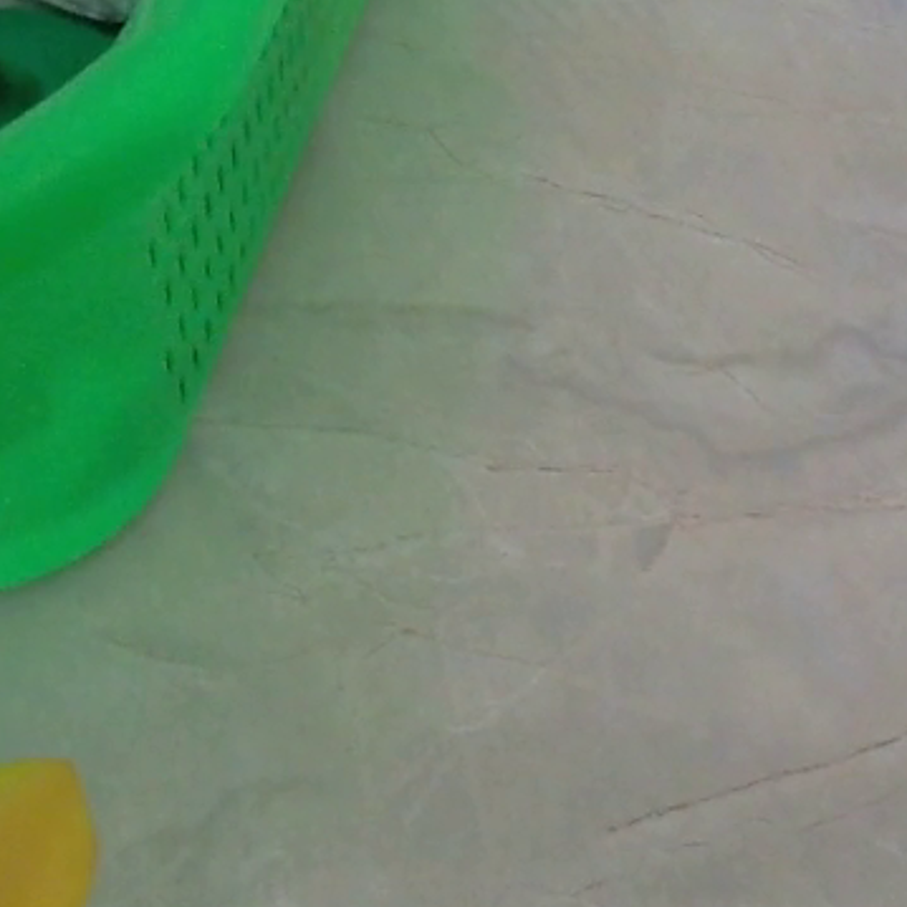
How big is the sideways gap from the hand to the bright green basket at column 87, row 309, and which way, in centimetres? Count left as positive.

6.5

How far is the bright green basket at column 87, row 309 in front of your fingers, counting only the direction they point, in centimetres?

5.5

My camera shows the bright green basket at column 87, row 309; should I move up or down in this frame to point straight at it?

up

